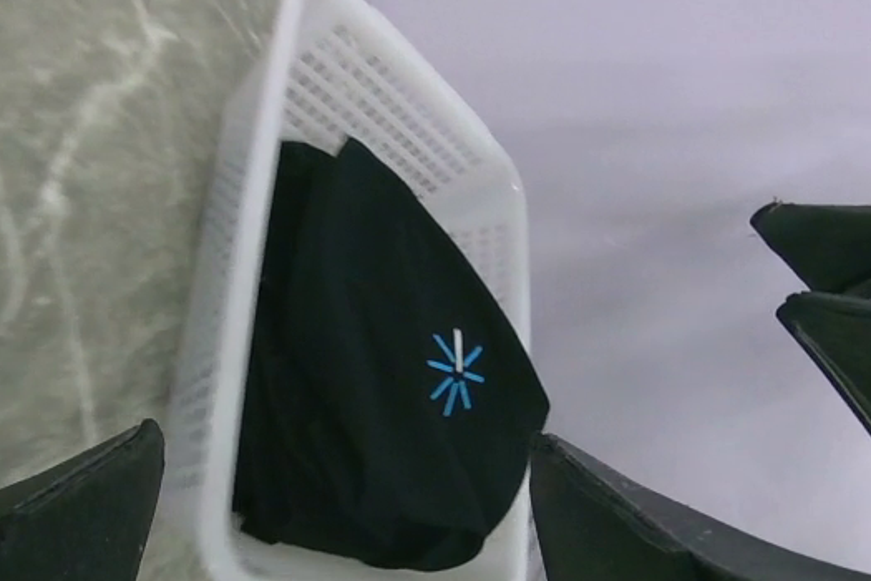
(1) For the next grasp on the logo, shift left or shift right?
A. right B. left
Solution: A
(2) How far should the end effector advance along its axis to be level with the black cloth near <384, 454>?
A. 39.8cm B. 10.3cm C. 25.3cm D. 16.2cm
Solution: B
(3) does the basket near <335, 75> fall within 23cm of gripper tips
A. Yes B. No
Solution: B
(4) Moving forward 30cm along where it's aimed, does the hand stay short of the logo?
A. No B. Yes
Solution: A
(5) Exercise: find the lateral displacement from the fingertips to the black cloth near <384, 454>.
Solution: right 1.2cm
